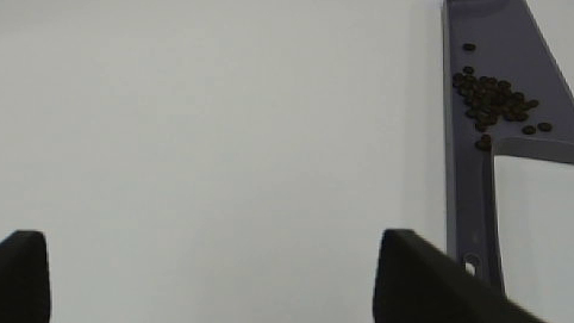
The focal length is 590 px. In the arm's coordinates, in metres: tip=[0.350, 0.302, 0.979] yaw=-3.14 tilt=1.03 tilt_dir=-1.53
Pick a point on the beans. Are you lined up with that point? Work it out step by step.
Beans: pixel (491, 101)
Spot straight below the gripper: below the image
Offset right in the image ~ 0.222 m
Offset up in the image ~ 0.267 m
Image right, in the arm's axes = (cos(yaw), sin(yaw)) = (cos(-3.14), sin(-3.14)) = (-1.000, -0.002)
Image up, in the arm's axes = (-sin(yaw), cos(yaw)) = (0.002, -1.000)
Move = offset right * image right + offset up * image up = 0.222 * (-1.000, -0.002) + 0.267 * (0.002, -1.000) = (-0.221, -0.267) m
New position = tip + move = (0.350, 0.302) + (-0.221, -0.267) = (0.129, 0.035) m
Length of the move = sqrt((-0.221)**2 + (-0.267)**2) = 0.347 m
Lined up (within 0.02 m)? 0.347 >= 0.02, so no
